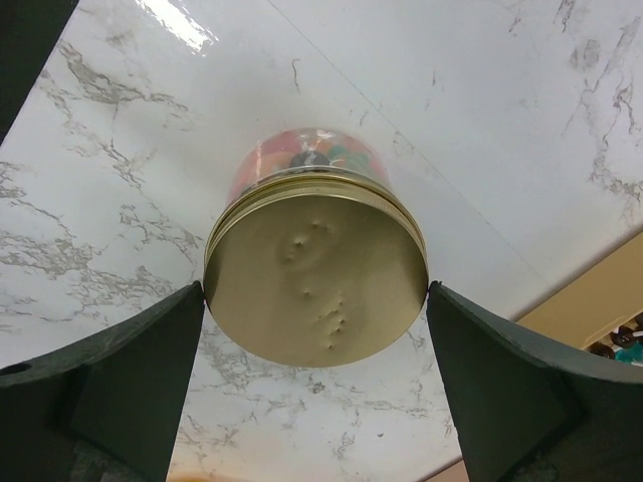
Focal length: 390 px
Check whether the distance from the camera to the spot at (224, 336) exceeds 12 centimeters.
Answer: yes
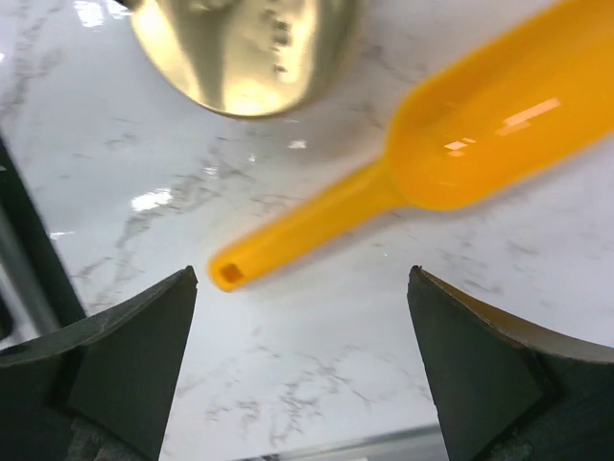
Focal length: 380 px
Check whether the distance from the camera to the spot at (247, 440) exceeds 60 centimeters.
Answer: no
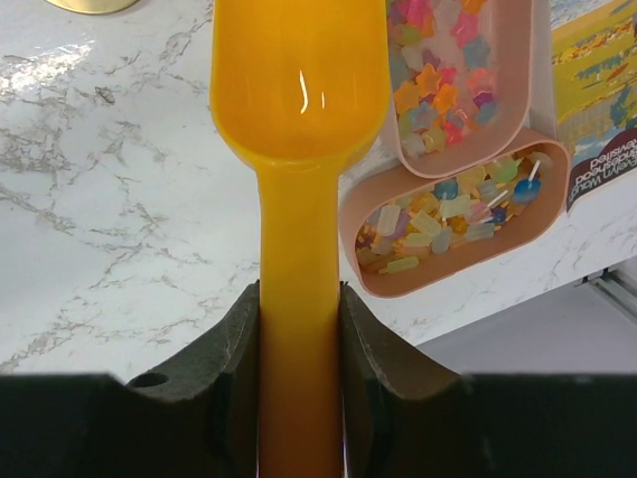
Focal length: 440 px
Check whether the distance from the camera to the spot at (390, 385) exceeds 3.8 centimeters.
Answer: yes
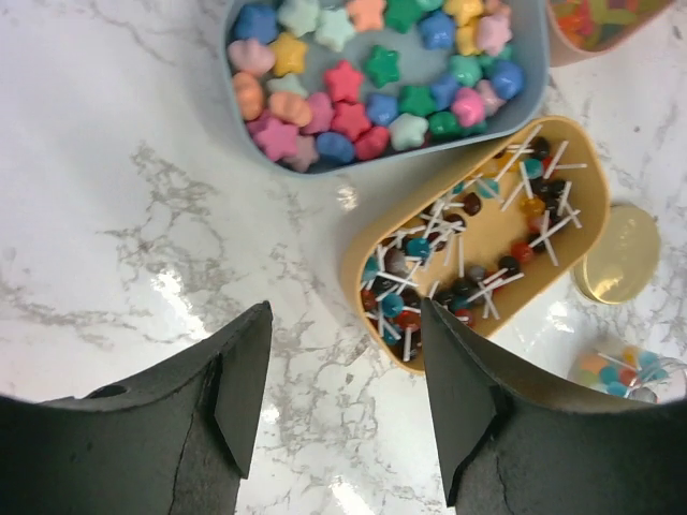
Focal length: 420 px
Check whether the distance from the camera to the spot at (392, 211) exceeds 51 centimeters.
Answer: no
